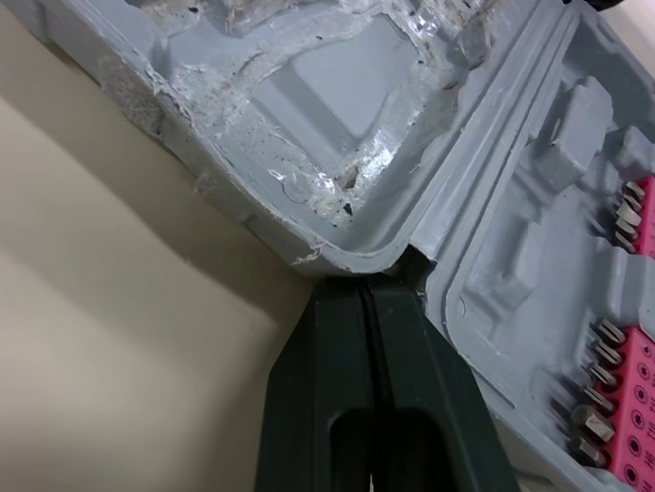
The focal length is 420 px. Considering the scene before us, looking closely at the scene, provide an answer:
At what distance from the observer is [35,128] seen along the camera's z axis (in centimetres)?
8.1

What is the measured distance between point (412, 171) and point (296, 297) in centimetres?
4.2

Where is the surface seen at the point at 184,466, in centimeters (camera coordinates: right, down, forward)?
(-2.5, 3.9, 7.4)

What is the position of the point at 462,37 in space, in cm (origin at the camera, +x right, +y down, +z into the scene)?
(4.7, -7.3, 14.8)

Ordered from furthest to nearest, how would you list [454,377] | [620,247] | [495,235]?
1. [620,247]
2. [495,235]
3. [454,377]

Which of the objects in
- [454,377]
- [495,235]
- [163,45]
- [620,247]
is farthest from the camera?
[620,247]

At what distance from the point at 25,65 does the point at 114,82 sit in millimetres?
21

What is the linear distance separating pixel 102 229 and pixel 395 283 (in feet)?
0.191

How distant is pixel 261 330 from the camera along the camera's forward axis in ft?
0.289

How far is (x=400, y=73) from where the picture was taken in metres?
0.127

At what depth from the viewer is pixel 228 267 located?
8.9 cm

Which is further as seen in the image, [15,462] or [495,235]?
[495,235]

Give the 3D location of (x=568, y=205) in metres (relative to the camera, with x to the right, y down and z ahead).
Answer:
(0.081, -0.014, 0.142)

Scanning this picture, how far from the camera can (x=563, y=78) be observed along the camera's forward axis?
17.3 centimetres

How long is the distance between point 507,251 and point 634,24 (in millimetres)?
252

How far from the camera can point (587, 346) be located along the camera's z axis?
121 millimetres

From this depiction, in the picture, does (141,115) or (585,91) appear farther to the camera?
(585,91)

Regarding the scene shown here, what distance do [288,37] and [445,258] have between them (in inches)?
2.75

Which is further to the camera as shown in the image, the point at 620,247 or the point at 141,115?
the point at 620,247

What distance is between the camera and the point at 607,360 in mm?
118

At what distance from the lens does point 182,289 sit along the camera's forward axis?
0.275ft

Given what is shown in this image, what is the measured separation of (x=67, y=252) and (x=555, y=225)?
0.439ft

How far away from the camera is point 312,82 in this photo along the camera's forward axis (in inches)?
4.26
